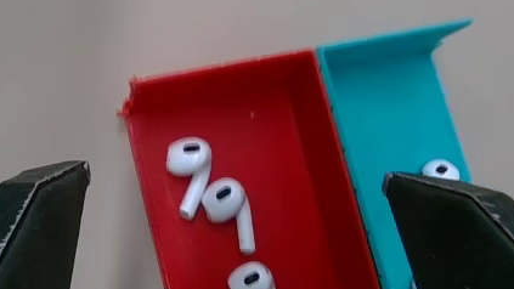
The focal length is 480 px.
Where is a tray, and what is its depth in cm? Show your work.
Position in the image: (261, 112)
Opposite edges: (159, 261), (357, 212)
Apparent size = √((357 - 159)² + (261 - 212)²) = 204 px
Physical size ≈ 7.7 cm
Depth = focal length · physical size / apparent size = 480 · 7.7 / 204 = 18.1 cm
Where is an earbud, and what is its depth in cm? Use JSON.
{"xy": [250, 282], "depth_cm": 18.6}
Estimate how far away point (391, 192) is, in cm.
10.0
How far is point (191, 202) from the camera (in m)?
0.18
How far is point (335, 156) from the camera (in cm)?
17.9
